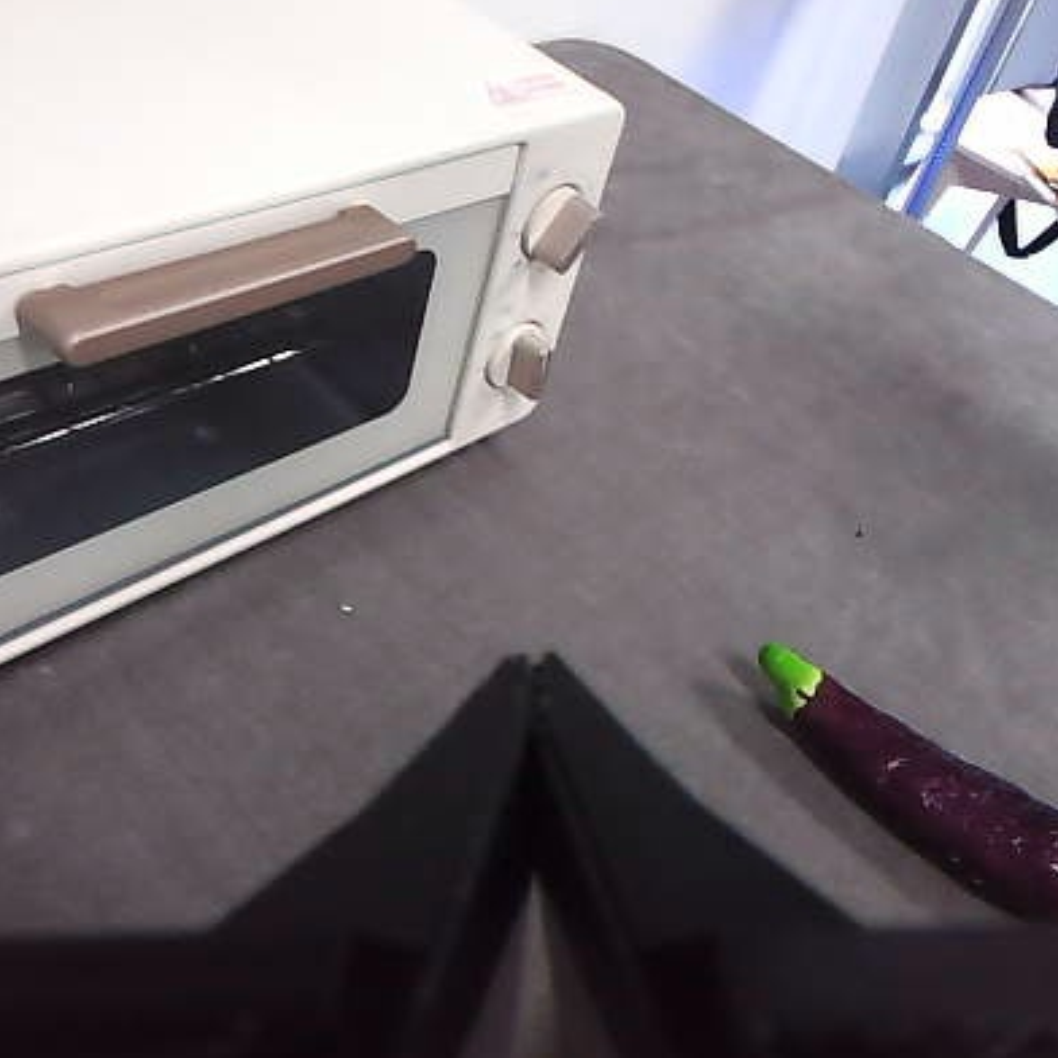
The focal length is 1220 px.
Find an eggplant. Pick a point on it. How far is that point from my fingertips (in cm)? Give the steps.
Where the fingertips would meet: pixel (539, 743), depth: about 12.3 cm
Eggplant: pixel (945, 789), depth: about 50.8 cm
Ahead = object depth - fingertip depth = 50.8 - 12.3 = 38.5 cm
Right of the fingertips: about 17.1 cm
Down from the fingertips: about 11.1 cm
Straight-line distance = sqrt(ahead^2 + right^2 + down^2) = sqrt(38.5^2 + 17.1^2 + 11.1^2) = 43.6 cm
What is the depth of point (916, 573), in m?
0.657
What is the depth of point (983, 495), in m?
0.725
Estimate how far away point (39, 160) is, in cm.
39.1
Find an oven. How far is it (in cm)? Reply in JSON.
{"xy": [133, 287], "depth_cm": 37.5}
